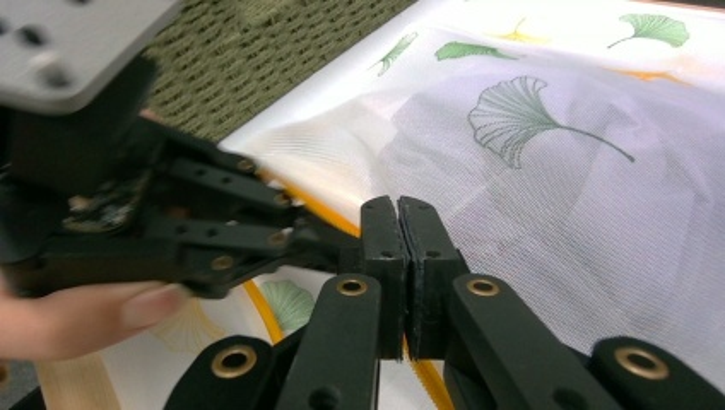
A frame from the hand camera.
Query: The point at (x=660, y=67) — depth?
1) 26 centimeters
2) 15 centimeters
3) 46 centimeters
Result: 1
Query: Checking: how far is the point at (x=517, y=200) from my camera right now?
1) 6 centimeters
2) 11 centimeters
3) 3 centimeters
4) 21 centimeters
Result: 4
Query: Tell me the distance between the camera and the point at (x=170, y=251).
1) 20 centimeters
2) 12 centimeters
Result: 2
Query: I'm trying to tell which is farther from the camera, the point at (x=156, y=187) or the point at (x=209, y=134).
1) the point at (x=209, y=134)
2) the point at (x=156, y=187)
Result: 1
